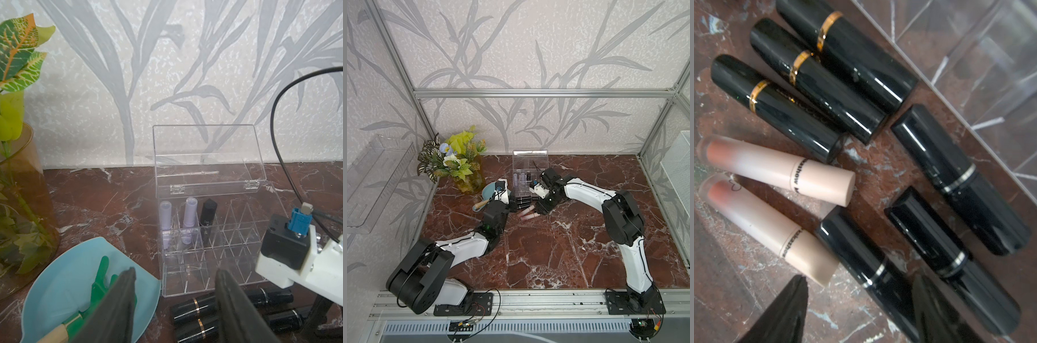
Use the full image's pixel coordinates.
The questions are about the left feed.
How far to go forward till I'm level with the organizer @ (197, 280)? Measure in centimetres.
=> I'd say 11.2 cm.
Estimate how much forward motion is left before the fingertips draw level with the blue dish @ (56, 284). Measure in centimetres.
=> 9.8 cm from the fingertips.
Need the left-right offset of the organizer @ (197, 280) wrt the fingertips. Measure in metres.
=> Something like 0.032 m to the right.
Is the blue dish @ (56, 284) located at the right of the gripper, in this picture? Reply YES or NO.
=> NO
